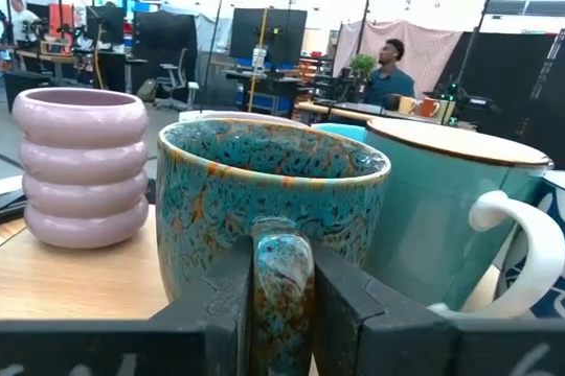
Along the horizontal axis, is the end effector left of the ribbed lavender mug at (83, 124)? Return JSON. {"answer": false}
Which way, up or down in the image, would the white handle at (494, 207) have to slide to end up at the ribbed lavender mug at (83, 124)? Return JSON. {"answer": "up"}
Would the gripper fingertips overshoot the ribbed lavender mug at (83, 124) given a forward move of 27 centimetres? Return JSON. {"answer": true}
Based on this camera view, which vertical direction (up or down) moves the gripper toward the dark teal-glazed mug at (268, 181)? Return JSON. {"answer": "up"}
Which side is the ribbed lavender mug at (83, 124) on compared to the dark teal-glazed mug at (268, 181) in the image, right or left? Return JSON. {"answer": "left"}
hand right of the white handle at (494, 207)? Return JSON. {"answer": false}
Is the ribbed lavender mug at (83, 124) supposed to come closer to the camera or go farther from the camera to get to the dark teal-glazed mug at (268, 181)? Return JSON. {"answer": "closer"}
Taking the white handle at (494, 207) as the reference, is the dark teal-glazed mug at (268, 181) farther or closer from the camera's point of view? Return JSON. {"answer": "closer"}
